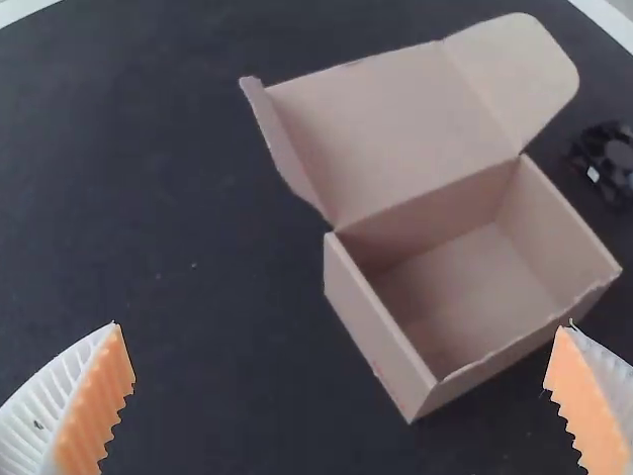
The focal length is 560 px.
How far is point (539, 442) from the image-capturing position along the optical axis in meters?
0.365

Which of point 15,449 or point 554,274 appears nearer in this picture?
point 15,449

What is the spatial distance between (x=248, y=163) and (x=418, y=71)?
187 millimetres

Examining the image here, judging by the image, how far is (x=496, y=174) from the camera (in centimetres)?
40.9

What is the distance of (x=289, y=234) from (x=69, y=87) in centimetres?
36.6

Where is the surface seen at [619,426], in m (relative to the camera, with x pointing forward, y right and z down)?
(0.085, 0.057, 0.036)

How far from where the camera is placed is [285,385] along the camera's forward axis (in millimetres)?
395

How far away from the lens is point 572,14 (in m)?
0.723

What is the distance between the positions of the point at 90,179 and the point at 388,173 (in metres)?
0.305

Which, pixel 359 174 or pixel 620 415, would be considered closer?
pixel 620 415

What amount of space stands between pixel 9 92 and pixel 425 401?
2.067 ft

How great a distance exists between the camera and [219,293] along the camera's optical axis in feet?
1.442

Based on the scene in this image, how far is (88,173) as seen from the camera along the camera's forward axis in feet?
1.692

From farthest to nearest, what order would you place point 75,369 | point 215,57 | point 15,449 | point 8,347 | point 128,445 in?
1. point 215,57
2. point 8,347
3. point 128,445
4. point 75,369
5. point 15,449

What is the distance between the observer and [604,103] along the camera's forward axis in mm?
596

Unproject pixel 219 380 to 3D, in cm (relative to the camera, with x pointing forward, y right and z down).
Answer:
(39.7, -7.2, 10.5)

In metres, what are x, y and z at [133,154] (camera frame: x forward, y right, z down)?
(0.530, -0.185, -0.084)

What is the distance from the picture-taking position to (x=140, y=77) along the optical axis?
606mm

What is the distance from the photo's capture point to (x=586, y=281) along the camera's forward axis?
38.3 centimetres

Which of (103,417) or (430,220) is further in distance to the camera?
(430,220)

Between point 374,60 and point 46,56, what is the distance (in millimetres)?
500

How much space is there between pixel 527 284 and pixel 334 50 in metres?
0.360

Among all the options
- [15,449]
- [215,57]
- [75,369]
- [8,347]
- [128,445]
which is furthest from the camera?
[215,57]
